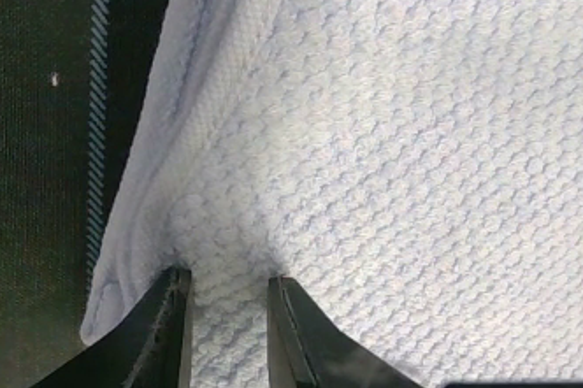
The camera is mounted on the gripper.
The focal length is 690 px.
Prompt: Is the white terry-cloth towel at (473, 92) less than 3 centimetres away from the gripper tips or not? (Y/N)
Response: N

